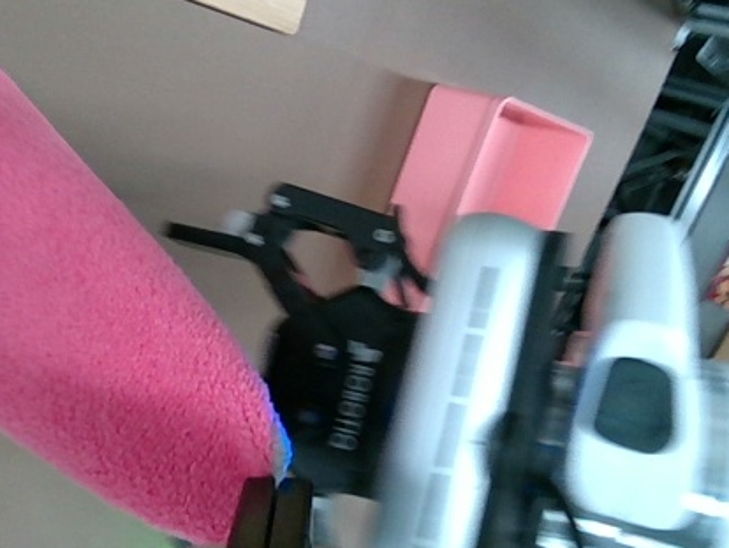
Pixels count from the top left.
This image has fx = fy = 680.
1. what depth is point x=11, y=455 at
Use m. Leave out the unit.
0.594
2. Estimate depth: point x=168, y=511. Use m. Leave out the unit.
0.155
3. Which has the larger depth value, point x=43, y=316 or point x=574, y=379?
point x=574, y=379
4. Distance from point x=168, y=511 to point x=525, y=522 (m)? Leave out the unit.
0.104
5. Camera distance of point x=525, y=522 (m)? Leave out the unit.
0.202
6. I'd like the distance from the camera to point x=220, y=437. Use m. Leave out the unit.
0.159
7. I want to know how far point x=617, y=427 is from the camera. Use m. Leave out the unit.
0.193
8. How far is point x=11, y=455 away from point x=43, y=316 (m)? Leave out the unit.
0.518
